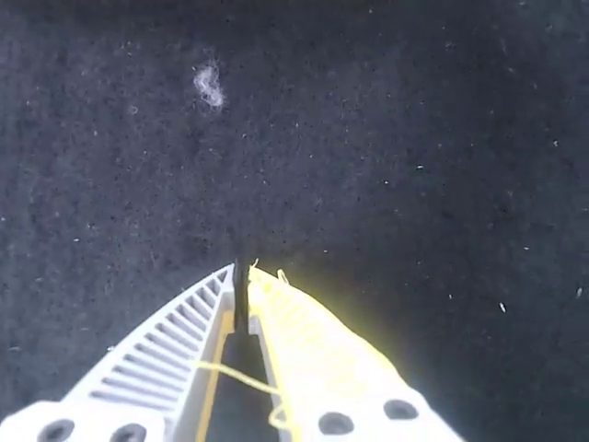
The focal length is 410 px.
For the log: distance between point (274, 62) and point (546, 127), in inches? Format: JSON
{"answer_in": 4.1}

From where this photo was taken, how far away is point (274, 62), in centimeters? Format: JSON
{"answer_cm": 15.2}

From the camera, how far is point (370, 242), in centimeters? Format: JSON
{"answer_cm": 14.7}

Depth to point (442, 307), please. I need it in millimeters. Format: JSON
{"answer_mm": 145}

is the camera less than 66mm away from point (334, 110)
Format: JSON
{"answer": false}

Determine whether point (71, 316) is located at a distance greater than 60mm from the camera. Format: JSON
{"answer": true}

